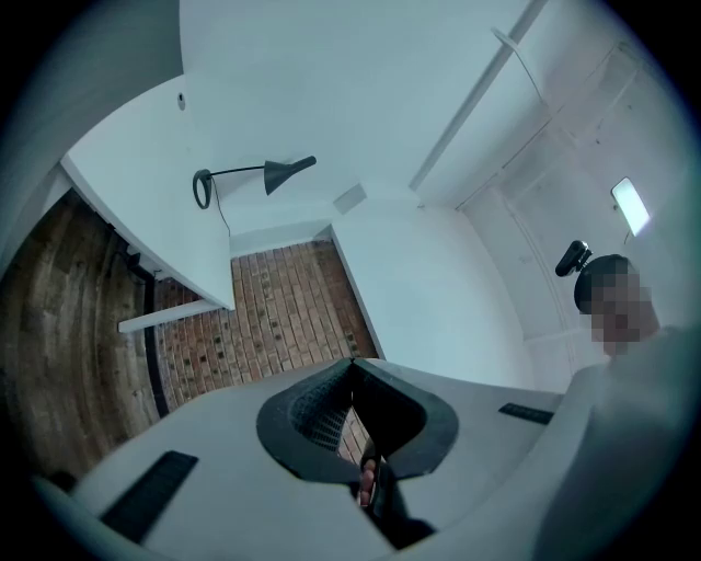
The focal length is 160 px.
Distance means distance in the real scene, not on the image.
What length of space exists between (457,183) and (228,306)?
5.926 ft

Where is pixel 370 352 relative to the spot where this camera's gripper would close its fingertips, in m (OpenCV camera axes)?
(0.118, 0.364, 0.792)

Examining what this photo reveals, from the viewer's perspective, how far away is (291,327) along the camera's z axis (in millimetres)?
850

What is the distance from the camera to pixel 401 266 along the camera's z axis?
1026 mm

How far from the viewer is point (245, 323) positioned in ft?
2.577

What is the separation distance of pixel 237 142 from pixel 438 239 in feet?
4.722

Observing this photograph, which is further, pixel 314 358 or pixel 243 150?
pixel 314 358

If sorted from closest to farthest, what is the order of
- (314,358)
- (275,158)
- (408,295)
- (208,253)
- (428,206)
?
(208,253) < (275,158) < (314,358) < (408,295) < (428,206)

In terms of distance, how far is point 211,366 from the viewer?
647 millimetres

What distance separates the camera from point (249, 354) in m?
0.732

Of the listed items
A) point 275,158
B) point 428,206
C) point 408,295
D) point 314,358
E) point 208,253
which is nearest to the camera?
point 208,253

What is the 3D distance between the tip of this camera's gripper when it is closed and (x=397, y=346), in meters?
0.811

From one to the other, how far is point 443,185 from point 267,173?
130.4cm

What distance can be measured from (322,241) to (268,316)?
0.598 meters

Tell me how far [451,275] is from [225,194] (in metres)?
1.530

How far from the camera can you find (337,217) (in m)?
1.003

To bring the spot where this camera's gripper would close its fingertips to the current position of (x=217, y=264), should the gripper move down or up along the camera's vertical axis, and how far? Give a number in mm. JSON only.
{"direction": "up", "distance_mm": 114}

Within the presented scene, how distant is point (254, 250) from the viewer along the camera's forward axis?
94.2cm

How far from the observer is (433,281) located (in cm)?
105.6

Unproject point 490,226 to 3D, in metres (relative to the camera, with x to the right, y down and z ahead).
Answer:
(1.446, -0.551, 1.344)

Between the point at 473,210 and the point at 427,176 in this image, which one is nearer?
the point at 427,176

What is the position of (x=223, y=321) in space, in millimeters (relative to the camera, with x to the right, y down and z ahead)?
(-673, 225, 752)

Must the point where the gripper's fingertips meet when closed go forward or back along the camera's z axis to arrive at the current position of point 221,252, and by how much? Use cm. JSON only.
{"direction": "forward", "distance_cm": 51.6}

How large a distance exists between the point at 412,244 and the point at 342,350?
0.849m

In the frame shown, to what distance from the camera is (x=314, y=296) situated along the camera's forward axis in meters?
0.954

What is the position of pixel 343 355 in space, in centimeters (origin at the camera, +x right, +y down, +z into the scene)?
(-3.1, 41.7, 86.1)

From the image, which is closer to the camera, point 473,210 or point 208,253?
point 208,253
